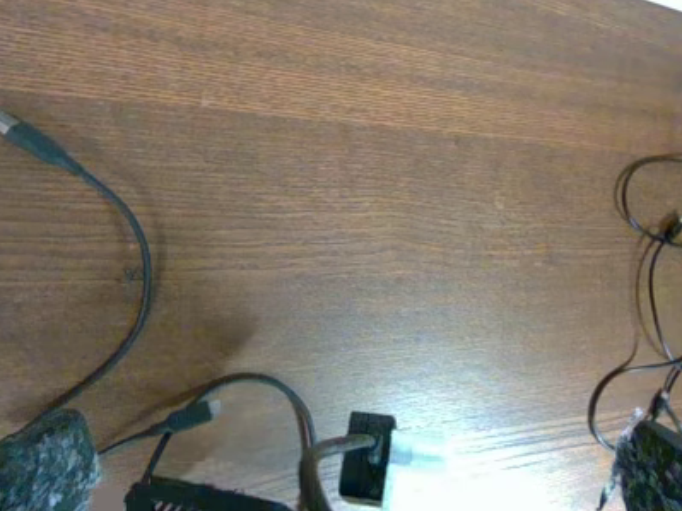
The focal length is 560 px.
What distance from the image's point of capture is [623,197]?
508 millimetres

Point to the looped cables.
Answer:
[677,223]

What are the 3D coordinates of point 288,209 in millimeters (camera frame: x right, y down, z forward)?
(-34, -30, 367)

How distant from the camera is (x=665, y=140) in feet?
1.751

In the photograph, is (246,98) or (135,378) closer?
(135,378)

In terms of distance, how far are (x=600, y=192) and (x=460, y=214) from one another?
16.2cm

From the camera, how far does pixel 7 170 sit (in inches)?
11.79

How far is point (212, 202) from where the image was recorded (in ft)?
1.134

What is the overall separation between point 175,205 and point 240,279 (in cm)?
6.0

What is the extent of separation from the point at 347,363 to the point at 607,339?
27.1cm

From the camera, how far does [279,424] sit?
36.8cm

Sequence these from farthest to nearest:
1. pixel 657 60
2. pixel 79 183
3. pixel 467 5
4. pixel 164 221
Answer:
pixel 657 60 > pixel 467 5 > pixel 164 221 > pixel 79 183

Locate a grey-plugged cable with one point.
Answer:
(146,276)

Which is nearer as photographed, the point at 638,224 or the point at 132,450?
the point at 132,450

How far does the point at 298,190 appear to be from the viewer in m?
0.369

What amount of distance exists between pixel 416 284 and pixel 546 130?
0.599ft

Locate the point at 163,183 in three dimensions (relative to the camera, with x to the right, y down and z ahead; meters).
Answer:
(-0.104, -0.042, 0.333)

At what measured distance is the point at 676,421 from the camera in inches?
21.75

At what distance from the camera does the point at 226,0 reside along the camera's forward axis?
34.5 centimetres
